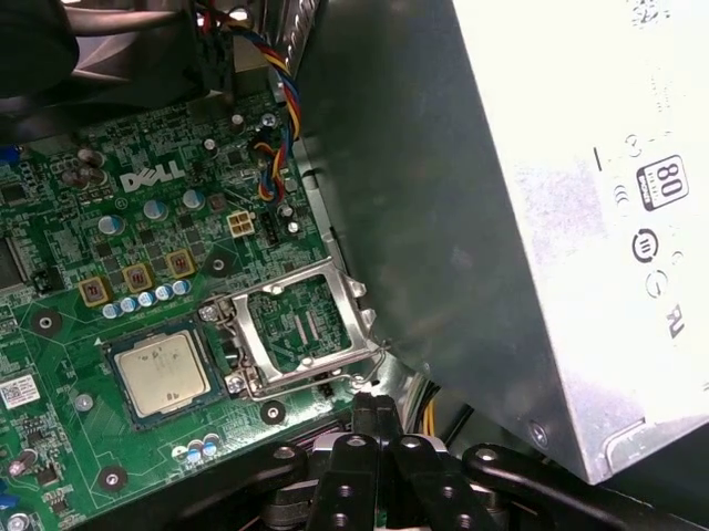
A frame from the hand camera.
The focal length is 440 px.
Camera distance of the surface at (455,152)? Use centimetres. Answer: It's about 9.0 centimetres away.
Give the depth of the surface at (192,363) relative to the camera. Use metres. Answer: 0.195 metres.
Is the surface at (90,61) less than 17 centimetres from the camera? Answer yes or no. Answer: yes
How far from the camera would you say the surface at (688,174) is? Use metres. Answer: Close to 0.087 metres.
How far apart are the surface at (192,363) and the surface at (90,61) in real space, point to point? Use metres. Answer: Close to 0.123 metres.
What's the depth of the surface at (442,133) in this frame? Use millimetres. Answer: Its depth is about 92 millimetres.
